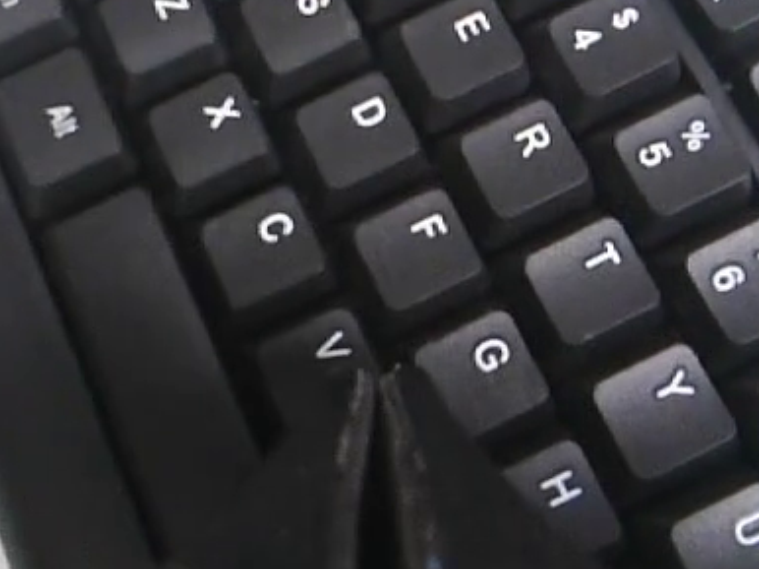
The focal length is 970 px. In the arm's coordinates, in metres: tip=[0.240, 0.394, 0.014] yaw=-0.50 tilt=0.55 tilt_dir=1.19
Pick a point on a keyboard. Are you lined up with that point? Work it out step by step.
Keyboard: pixel (514, 91)
Where the gripper would land: (377, 486)
Error right in the image ≈ 0.019 m
Error up in the image ≈ 0.056 m
Image right, in the arm's axes = (cos(yaw), sin(yaw)) = (cos(-0.50), sin(-0.50)) = (0.878, -0.479)
Image up, in the arm's axes = (-sin(yaw), cos(yaw)) = (0.479, 0.878)
Move = error right * image right + error up * image up = 0.019 * (0.878, -0.479) + 0.056 * (0.479, 0.878) = (0.044, 0.040) m
New position = tip + move = (0.240, 0.394) + (0.044, 0.040) = (0.284, 0.434) m
Length of the move = sqrt(0.044^2 + 0.040^2) = 0.059 m
Lined up (within 0.02 m)? 0.059 >= 0.02, so no
